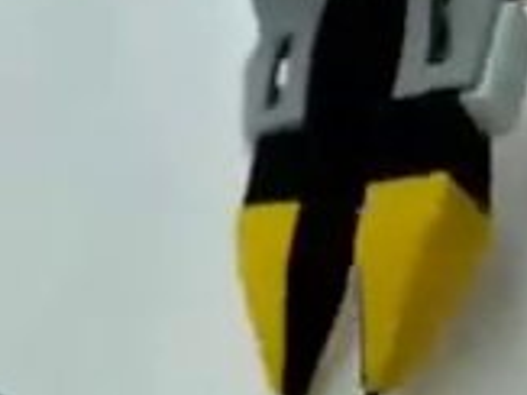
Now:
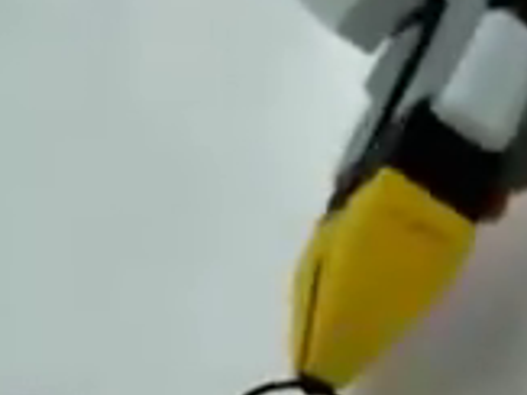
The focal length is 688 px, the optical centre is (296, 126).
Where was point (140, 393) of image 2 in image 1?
[88, 386]
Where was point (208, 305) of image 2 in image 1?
[154, 288]
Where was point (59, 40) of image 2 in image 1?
out of view
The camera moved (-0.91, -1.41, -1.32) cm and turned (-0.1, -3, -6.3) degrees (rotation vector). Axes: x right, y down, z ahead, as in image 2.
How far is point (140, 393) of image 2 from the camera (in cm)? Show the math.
In image 1: (88, 386)
Lens distortion: too large to triangulate
Estimated depth ≈ 18.9 cm
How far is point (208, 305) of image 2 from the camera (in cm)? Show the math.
In image 1: (154, 288)
Lens distortion: too large to triangulate
Estimated depth ≈ 22.2 cm
